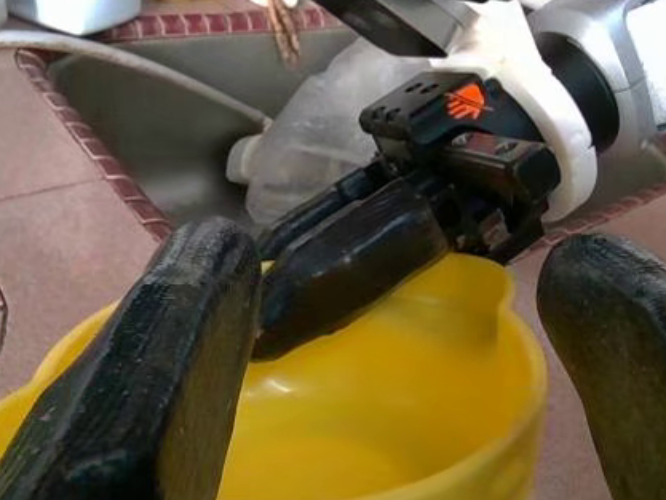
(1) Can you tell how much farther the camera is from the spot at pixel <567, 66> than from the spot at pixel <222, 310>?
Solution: 4.5 inches
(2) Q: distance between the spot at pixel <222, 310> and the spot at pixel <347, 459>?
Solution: 4.3 inches
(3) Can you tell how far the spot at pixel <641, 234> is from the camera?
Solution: 13.5 inches
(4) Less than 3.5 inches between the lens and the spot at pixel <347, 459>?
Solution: no
